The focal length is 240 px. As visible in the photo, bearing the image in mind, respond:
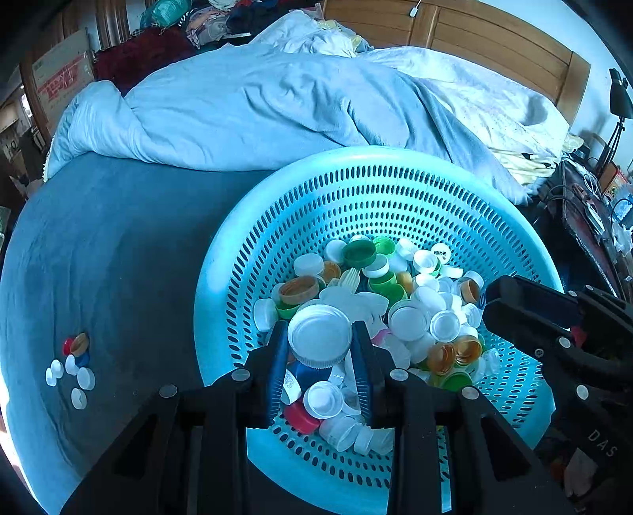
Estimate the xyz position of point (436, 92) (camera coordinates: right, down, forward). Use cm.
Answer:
(27.2, -40.0, 39.7)

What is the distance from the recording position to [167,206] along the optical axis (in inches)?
14.41

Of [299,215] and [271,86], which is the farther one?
[271,86]

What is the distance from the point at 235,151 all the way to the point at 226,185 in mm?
70

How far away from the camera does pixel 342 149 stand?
25.2cm

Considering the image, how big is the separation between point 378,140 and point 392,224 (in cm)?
16.3

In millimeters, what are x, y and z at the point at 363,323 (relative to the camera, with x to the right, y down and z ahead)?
(23, 27, 115)

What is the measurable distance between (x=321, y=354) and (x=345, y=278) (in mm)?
164

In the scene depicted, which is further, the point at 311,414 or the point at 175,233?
the point at 175,233

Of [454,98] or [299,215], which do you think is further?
[454,98]

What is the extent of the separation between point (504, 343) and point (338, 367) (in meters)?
0.203

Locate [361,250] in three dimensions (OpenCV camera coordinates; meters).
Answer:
(0.051, -0.021, 0.278)

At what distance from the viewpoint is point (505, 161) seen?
1.213 ft

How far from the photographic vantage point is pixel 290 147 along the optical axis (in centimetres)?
40.3

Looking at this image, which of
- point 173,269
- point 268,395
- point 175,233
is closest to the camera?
point 268,395

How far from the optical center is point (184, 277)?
0.290 m

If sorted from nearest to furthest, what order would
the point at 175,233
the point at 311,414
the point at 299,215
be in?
the point at 311,414, the point at 299,215, the point at 175,233

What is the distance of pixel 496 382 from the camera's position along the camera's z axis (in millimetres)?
187

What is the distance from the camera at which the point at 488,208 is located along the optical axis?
0.776 ft

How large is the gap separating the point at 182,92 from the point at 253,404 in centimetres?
82.7

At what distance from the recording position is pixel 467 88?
42.5 centimetres

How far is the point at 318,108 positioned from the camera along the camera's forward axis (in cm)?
36.9

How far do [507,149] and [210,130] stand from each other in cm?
64.0
